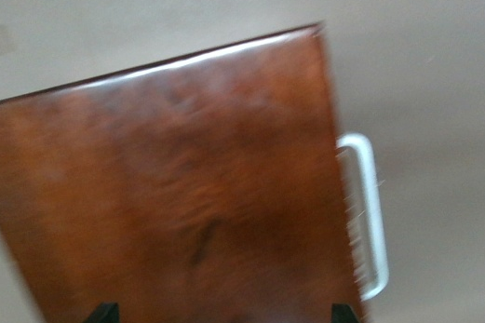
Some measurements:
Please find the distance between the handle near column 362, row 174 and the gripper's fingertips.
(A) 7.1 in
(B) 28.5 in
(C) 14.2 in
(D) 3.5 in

C

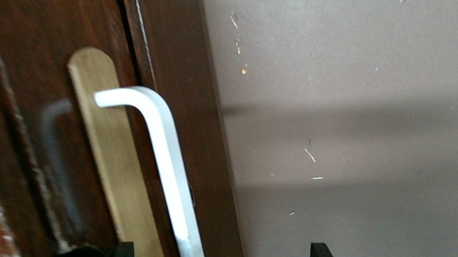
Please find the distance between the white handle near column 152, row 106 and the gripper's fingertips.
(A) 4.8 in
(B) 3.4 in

B

